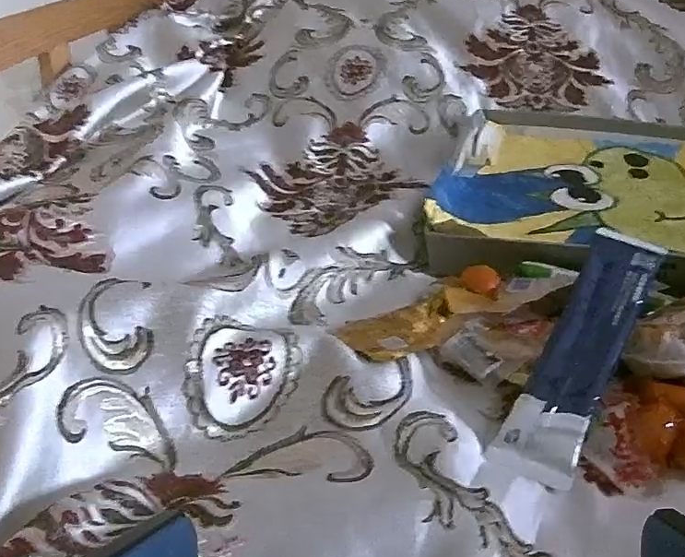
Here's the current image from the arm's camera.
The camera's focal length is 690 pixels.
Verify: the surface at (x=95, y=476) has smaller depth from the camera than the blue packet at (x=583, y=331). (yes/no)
yes
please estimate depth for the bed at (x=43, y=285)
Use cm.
approximately 34.5 cm
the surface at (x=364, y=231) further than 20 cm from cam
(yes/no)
yes
